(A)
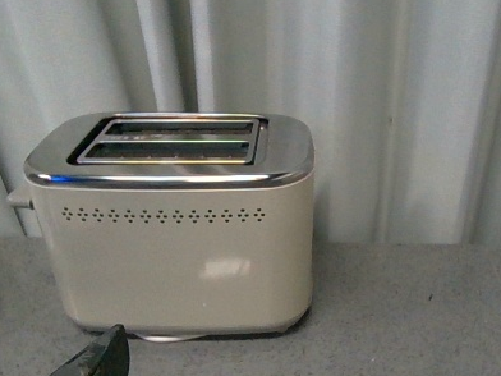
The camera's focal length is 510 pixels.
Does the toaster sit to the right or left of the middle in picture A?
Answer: left
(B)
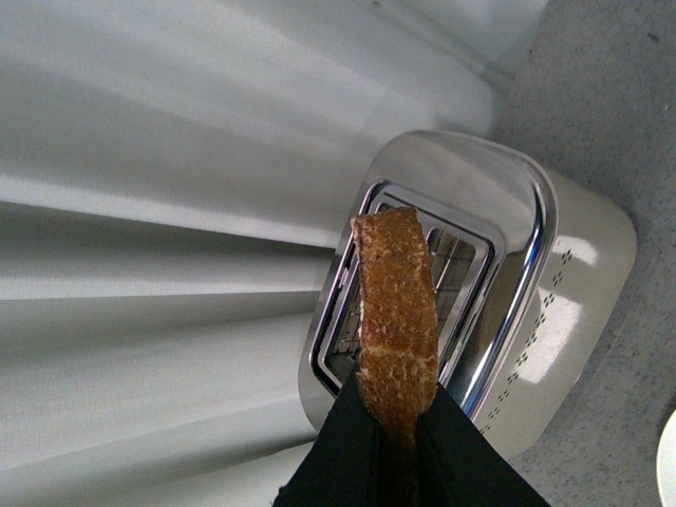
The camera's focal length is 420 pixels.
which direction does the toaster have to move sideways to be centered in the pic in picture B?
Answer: left
